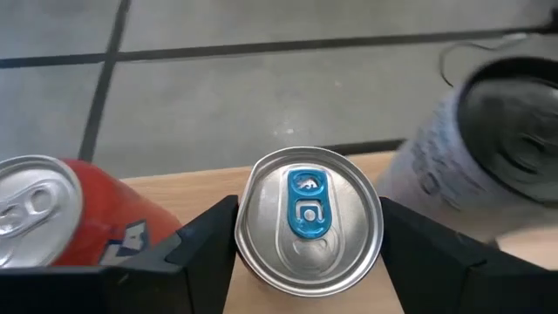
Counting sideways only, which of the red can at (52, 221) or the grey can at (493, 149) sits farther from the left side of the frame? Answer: the grey can
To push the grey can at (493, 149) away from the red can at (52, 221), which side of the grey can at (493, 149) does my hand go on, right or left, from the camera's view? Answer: left
